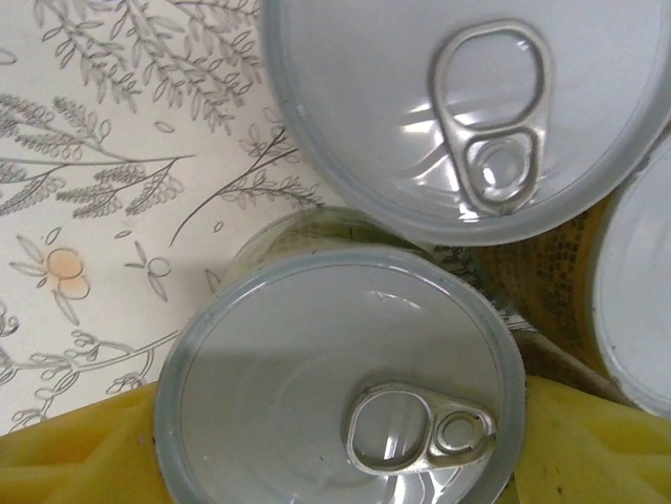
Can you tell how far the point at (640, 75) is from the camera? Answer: 7.2 cm
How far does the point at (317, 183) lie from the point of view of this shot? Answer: 13.1 cm
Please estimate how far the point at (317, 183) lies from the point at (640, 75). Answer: 8.5 cm
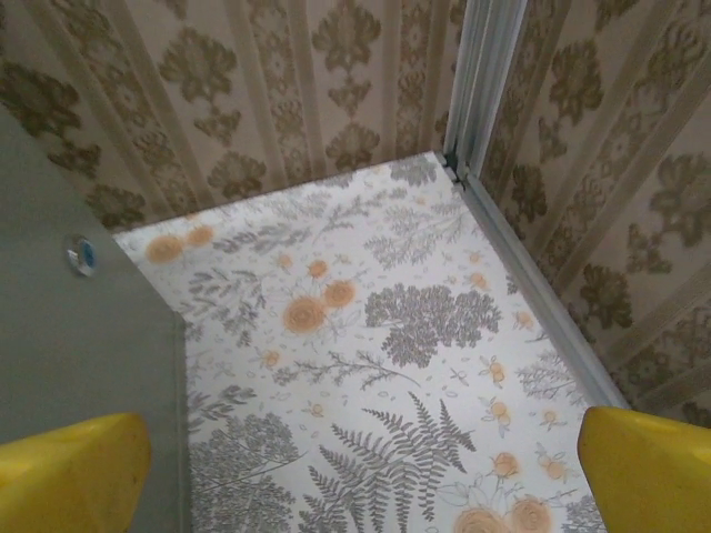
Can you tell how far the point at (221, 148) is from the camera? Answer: 46.9 cm
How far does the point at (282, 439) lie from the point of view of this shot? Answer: 36.5 cm
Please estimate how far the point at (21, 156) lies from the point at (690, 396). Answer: 48.4 cm
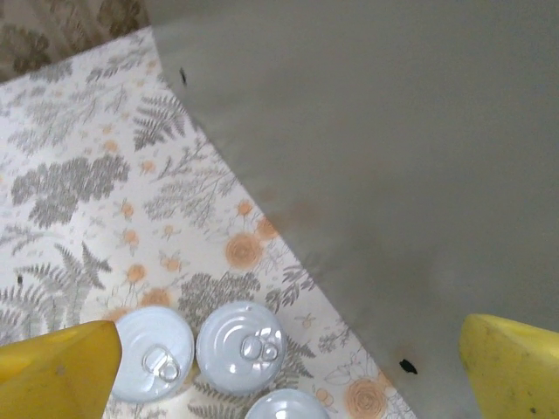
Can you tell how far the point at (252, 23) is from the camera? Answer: 21.3 cm
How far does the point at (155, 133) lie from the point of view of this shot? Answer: 44.4 cm
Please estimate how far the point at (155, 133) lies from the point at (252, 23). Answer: 27.5 cm
